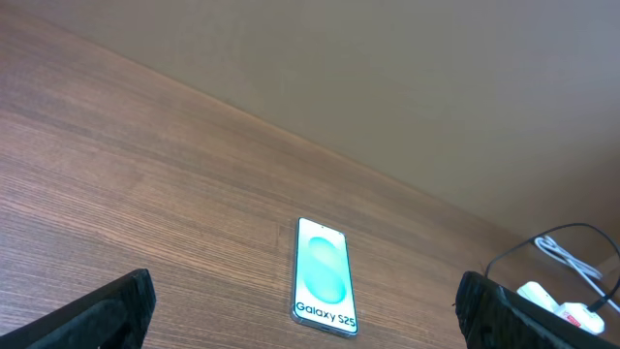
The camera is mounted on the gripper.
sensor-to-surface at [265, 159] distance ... 494 millimeters.
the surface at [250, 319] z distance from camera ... 267 millimeters.
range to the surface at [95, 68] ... 460 millimeters.
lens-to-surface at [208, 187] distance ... 376 millimeters.
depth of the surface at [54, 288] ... 214 millimeters.
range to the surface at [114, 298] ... 75 millimeters.
